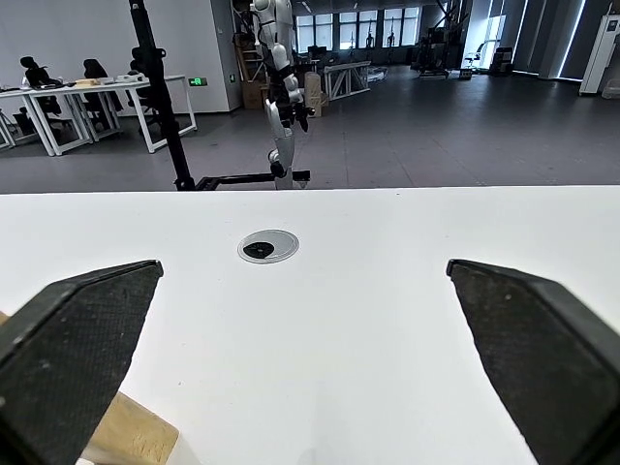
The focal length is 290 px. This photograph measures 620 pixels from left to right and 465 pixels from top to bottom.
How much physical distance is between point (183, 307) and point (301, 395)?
11.8 cm

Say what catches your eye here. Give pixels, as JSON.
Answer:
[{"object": "round cable grommet", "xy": [268, 247]}]

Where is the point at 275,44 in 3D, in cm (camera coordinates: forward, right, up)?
(131.4, -14.0, 92.3)

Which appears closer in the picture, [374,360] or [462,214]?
[374,360]

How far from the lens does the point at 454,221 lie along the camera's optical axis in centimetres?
31.0

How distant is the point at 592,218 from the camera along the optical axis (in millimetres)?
298

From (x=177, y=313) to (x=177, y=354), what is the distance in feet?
0.13

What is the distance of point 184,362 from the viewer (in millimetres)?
186

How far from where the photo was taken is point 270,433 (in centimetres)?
14.9

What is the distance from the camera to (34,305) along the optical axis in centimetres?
6.0

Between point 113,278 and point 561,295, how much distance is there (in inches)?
4.13

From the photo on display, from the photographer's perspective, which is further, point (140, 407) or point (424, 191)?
point (424, 191)

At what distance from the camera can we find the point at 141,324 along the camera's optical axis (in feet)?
0.29

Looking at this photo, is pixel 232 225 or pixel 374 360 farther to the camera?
pixel 232 225

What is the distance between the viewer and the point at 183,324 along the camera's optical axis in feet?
0.70

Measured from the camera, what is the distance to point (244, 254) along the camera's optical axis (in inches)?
11.09

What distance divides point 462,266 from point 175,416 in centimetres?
16.0

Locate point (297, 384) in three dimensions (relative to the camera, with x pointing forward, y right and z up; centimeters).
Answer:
(17.0, -0.5, -7.7)
